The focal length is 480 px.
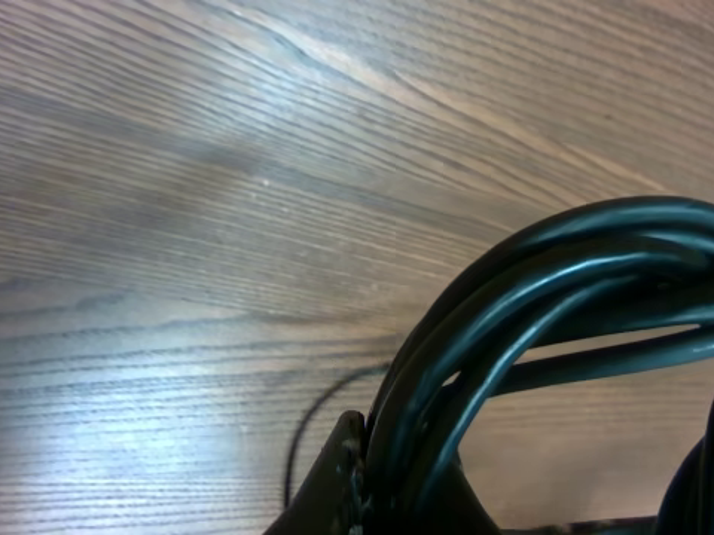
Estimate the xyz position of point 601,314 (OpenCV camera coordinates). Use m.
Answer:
(0.040, 0.008, 0.076)

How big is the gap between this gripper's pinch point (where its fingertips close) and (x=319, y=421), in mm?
260

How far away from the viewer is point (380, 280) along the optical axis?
1.066 feet

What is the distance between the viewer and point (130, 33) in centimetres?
24.3

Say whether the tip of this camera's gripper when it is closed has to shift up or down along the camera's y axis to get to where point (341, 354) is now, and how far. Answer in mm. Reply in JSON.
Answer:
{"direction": "down", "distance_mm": 25}

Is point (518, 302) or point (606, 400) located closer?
point (518, 302)

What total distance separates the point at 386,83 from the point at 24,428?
0.931ft

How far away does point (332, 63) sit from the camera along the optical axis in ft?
0.90

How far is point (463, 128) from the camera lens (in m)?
0.31

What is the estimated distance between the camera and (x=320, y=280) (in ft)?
1.02

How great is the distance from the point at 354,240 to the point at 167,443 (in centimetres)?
17.3

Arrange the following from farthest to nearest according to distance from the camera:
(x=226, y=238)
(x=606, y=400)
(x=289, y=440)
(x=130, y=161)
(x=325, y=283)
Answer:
(x=606, y=400)
(x=289, y=440)
(x=325, y=283)
(x=226, y=238)
(x=130, y=161)

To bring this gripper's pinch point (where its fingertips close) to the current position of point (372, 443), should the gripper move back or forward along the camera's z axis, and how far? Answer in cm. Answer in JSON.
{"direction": "back", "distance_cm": 1.7}

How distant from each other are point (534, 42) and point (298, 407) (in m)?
0.29

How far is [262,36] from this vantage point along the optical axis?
0.26 metres

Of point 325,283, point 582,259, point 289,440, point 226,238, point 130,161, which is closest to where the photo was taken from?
point 582,259

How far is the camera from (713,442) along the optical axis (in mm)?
93

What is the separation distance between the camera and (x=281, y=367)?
32.1cm

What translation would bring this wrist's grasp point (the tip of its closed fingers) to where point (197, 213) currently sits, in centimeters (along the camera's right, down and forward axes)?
(-9.5, -6.4, 18.2)

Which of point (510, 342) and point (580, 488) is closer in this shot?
point (510, 342)

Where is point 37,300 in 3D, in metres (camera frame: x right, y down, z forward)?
(-0.166, 0.018, 0.265)

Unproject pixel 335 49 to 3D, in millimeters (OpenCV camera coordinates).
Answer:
(-12, -122, 273)

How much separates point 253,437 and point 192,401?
5.0 cm

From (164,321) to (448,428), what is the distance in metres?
0.25

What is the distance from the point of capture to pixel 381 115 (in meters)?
0.29

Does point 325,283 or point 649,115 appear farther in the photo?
point 649,115

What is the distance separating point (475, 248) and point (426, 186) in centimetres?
6.2
